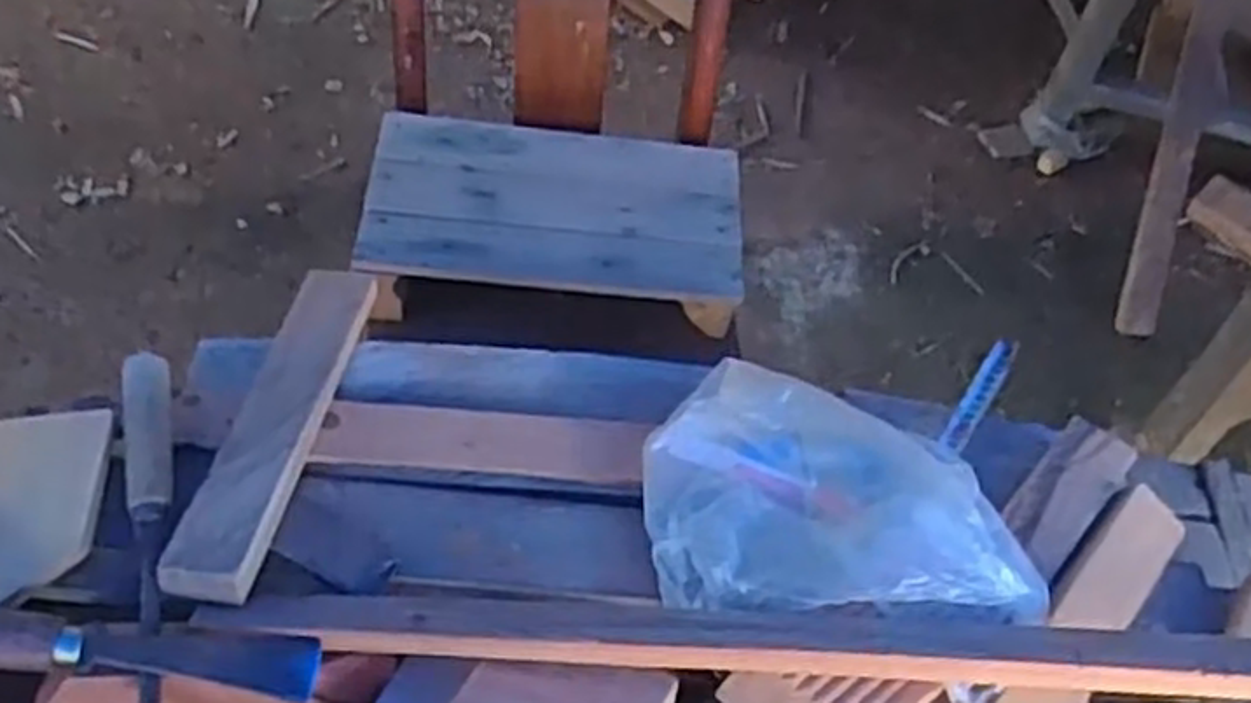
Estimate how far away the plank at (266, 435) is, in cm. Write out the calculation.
Edge pixels: (356, 271), (192, 597)
True size ≈ 23.9 cm
Size in the image = √((356 - 192)² + (597 - 271)²) = 365 px
Focal length ≈ 1170 px
Depth = focal length · true size / size in the image = 1170 · 23.9 / 365 = 76.6 cm
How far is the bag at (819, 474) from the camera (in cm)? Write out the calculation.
Edge pixels: (653, 566), (1045, 584)
True size ≈ 24.8 cm
Size in the image = √((1045 - 653)² + (584 - 566)²) = 392 px
Depth = focal length · true size / size in the image = 1170 · 24.8 / 392 = 74.0 cm
